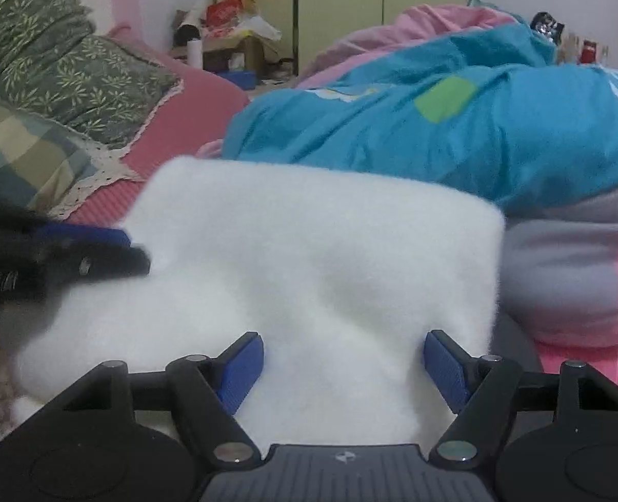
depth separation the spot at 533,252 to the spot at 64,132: 9.7 cm
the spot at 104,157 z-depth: 36.6 cm
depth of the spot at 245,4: 121.1 cm
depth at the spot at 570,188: 22.0 cm
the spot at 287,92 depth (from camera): 32.7 cm
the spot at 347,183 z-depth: 18.9 cm
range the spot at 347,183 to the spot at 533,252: 15.6 cm
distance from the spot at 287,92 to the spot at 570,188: 25.0 cm
